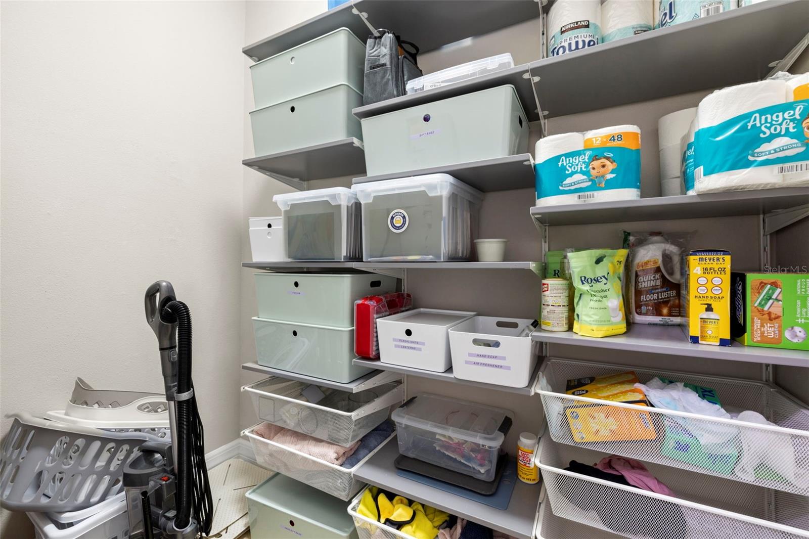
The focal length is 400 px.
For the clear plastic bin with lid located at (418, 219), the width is 32.1 cm.
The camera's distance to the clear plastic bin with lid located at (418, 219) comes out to 112.3 cm.
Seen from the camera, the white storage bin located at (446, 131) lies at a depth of 112.1 cm.
